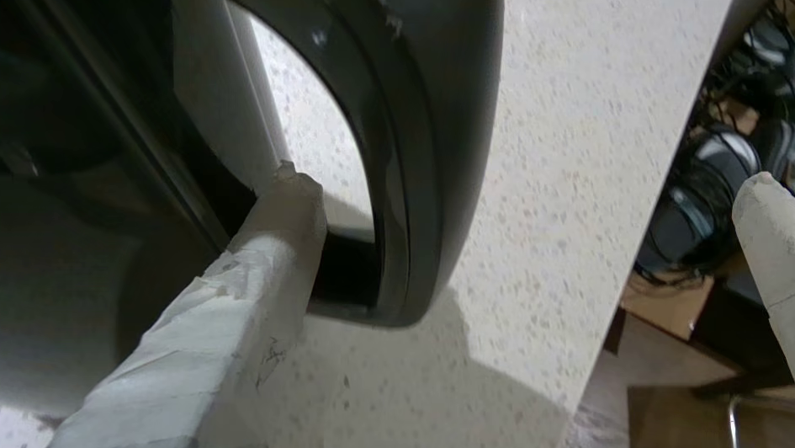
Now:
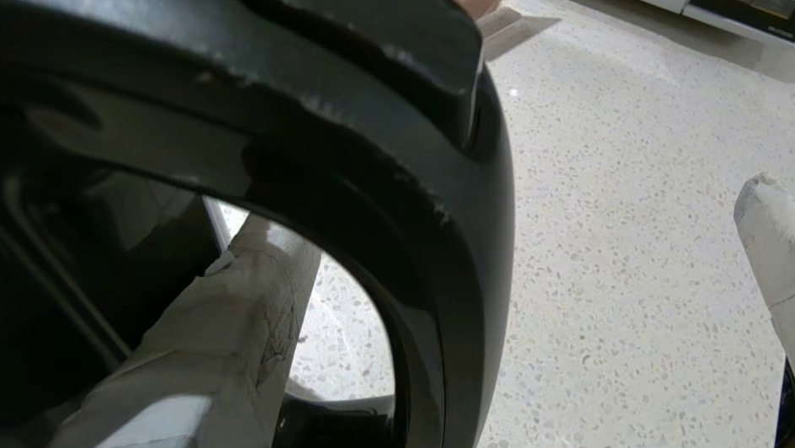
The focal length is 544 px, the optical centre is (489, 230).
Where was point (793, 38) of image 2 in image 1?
out of view
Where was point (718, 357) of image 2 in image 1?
[619, 131]
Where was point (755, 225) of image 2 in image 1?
on the gripper
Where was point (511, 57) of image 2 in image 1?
out of view
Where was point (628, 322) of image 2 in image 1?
[538, 98]
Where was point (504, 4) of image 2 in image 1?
out of view
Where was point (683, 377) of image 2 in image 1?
[583, 146]
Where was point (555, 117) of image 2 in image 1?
out of view
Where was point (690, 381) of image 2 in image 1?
[589, 150]
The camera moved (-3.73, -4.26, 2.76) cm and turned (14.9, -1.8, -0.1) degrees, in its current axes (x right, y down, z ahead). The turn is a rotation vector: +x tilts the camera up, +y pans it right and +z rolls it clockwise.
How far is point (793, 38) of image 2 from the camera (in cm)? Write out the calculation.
Same point in image 1: out of view, so can't triangulate
Depth ≈ 46.0 cm
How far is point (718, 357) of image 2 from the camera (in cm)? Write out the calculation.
Same point in image 1: (619, 131)
Lens distortion: small
Without the rotation = (619, 131) rotated by (-14.9, 1.8, 0.1) degrees = (636, 274)
Parallax in y = 274 - 357 = -83 px
Pixels from centre = 274 - 230 = 44 px
Depth = (focal length · move down - pixels from centre · move ahead) / parallax = (544 · (-4.26) - 44 · 2.76) / (-83) = (-2317.44 - 121.44) / (-83) = -2438.88 / (-83) = 29.4 cm
